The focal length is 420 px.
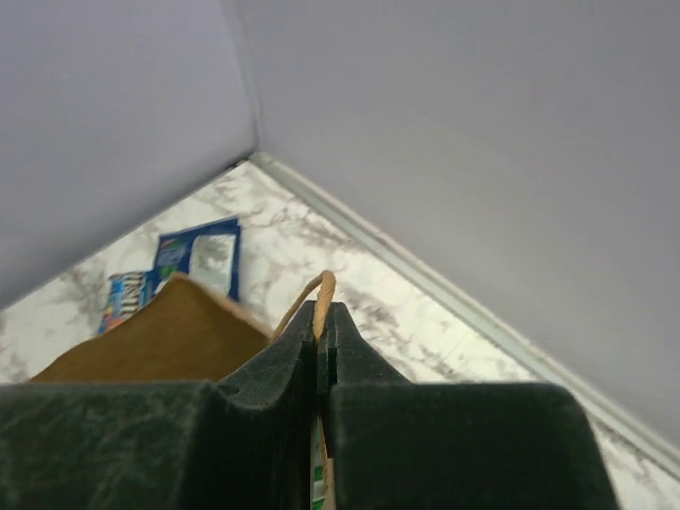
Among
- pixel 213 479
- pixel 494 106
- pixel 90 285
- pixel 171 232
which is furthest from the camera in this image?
pixel 171 232

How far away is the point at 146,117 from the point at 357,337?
2.137 feet

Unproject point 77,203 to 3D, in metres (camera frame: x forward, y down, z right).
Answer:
(0.630, -0.081, -0.403)

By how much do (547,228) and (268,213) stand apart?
0.45 meters

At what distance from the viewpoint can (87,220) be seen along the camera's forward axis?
658mm

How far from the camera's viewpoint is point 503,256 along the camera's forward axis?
1.719ft

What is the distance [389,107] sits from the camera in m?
0.52

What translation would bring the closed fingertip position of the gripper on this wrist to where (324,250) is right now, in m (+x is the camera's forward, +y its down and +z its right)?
(0.523, -0.029, -0.021)

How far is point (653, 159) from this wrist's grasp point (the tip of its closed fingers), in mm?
333

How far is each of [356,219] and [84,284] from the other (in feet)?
1.44

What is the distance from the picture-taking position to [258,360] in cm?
9.0

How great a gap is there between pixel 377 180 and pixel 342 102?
12.1 cm

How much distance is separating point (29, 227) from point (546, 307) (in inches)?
28.39

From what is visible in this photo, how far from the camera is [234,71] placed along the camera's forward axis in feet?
2.30

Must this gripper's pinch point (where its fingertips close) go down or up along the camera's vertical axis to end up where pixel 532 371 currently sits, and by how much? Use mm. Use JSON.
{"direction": "down", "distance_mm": 133}

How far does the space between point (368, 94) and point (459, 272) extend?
0.912 ft

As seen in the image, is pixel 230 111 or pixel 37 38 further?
pixel 230 111

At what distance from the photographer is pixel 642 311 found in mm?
423

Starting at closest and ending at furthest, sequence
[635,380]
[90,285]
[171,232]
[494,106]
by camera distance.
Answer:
[494,106], [635,380], [90,285], [171,232]

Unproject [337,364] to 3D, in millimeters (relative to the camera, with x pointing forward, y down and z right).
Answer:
(88, 23, -1)

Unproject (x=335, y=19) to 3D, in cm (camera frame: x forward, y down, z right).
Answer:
(49.6, -28.3, -0.8)

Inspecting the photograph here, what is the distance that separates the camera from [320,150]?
686 mm

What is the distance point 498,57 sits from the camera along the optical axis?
1.237 ft

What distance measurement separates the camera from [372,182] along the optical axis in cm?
63.4

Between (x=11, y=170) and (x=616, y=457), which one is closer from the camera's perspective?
(x=616, y=457)

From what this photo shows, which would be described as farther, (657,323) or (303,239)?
(303,239)

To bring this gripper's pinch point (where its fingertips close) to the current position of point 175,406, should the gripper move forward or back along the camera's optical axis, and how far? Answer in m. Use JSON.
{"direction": "back", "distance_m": 0.116}
